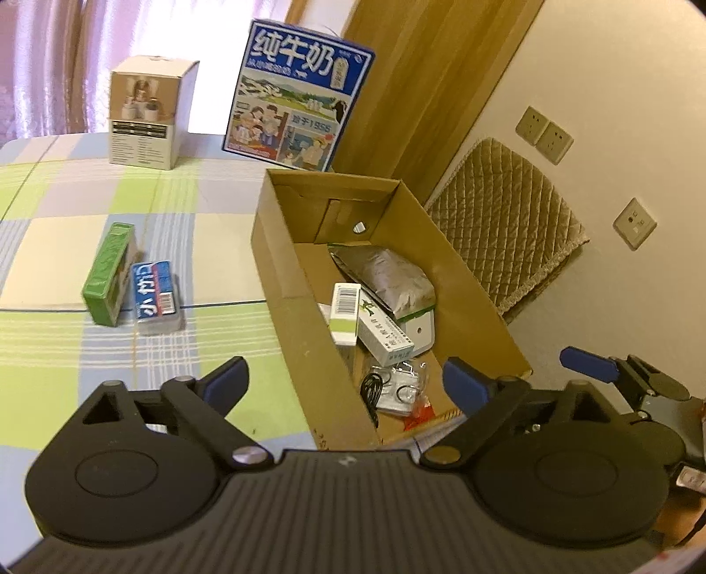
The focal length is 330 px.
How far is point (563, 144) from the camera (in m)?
0.651
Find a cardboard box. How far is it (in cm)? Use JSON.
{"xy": [305, 212], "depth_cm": 46.2}
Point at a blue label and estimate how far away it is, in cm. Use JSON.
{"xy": [153, 285], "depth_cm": 33.3}
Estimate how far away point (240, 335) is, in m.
0.375
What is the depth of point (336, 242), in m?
0.538
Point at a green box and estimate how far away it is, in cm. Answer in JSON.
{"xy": [106, 284], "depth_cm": 28.4}
